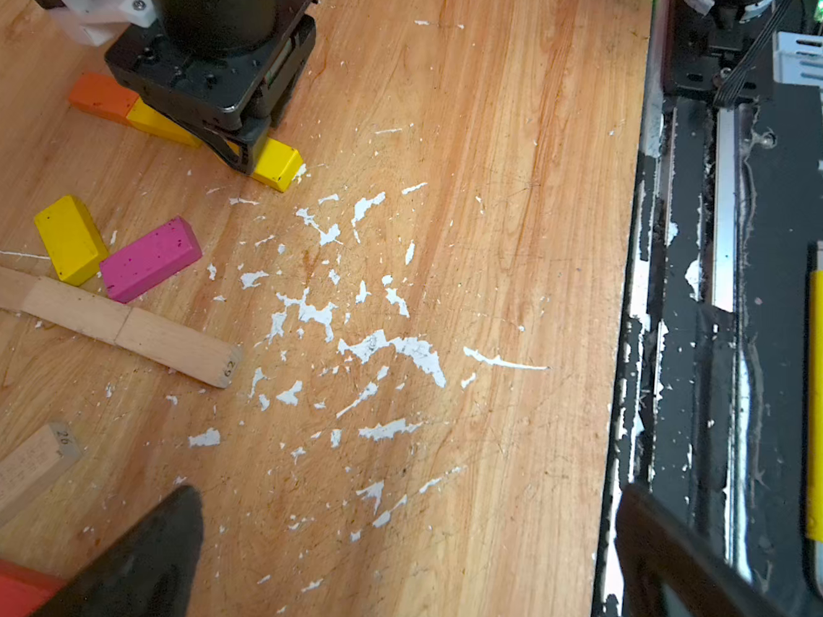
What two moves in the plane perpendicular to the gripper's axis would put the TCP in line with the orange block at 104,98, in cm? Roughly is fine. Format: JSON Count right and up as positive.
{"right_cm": -24, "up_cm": 5}
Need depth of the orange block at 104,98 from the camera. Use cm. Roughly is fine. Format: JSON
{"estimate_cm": 33}
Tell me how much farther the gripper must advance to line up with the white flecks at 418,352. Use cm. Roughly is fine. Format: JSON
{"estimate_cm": 15}
